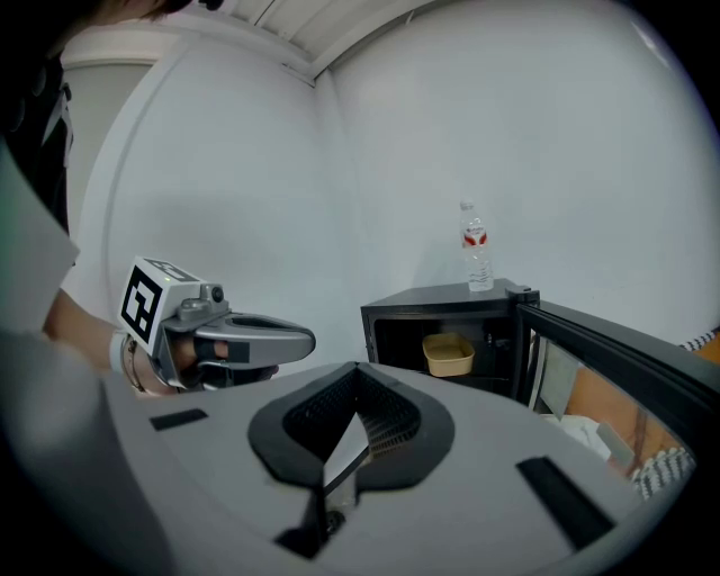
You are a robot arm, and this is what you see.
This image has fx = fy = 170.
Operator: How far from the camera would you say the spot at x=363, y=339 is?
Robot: 32.8 in
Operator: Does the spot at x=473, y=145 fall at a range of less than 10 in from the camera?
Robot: No
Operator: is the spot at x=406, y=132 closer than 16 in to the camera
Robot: No
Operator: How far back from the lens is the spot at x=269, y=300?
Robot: 23.0 in
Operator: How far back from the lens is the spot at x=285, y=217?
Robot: 26.2 in
